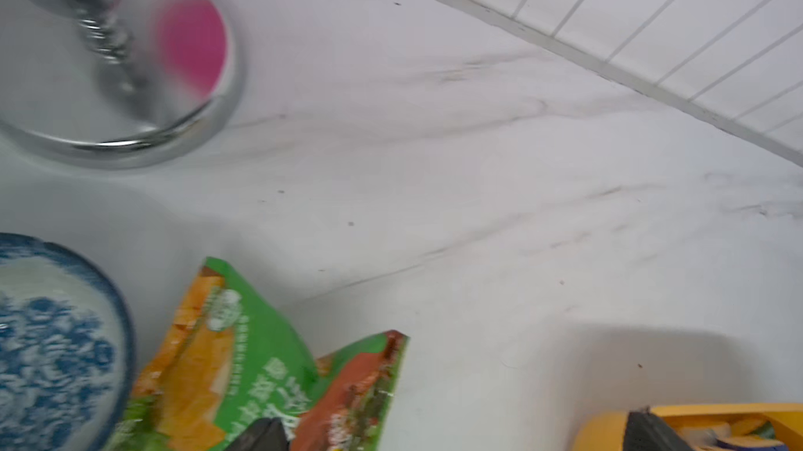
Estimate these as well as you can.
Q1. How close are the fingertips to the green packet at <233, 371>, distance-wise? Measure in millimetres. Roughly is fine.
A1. 142

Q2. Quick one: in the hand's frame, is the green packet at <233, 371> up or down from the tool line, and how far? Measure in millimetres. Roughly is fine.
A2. down 64

